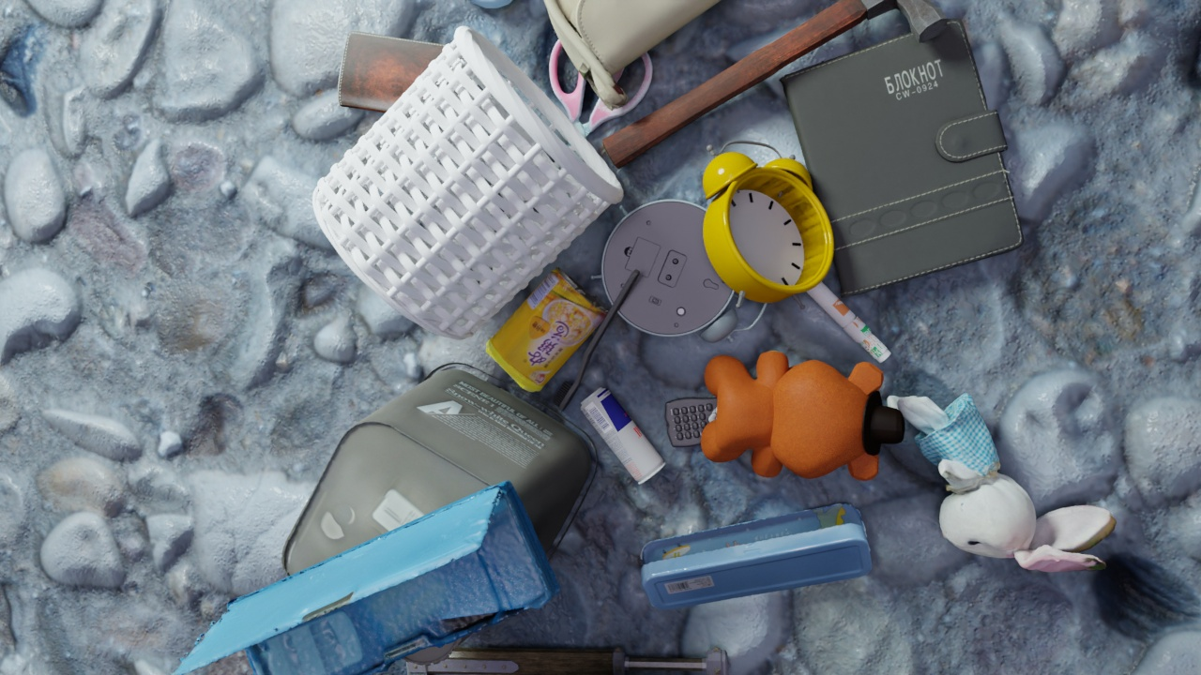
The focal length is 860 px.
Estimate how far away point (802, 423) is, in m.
0.70
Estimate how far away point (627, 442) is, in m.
0.79
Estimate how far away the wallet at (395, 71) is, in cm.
82.7
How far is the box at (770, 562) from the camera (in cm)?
80.1
